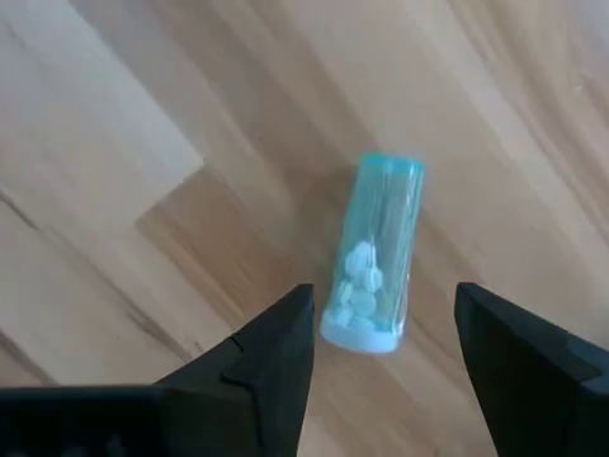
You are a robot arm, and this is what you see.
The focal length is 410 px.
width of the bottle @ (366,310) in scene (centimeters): 2.6
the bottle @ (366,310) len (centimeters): 6.8
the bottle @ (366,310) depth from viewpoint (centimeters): 14.3
